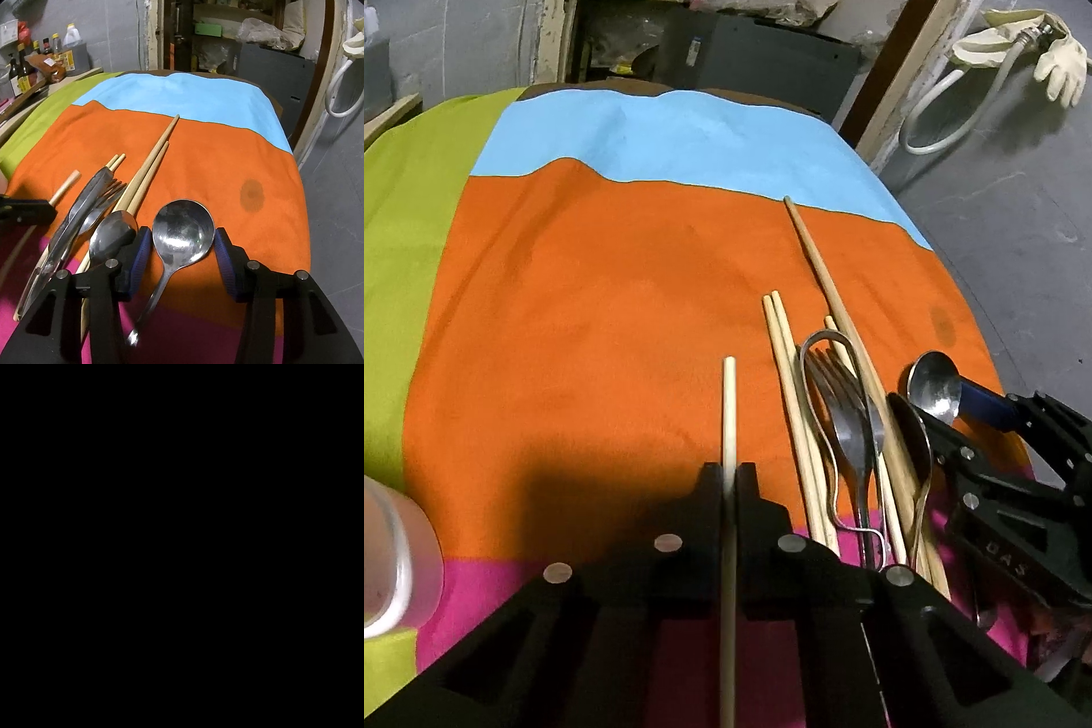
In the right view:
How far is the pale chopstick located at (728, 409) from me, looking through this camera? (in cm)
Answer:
13.2 centimetres
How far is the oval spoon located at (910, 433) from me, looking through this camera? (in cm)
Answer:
14.3 centimetres
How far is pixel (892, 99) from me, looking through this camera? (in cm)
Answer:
57.3 centimetres
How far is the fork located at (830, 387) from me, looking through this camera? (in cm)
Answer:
14.4 centimetres
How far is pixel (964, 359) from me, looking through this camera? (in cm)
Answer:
20.0 centimetres
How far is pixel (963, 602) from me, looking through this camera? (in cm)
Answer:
11.1 centimetres
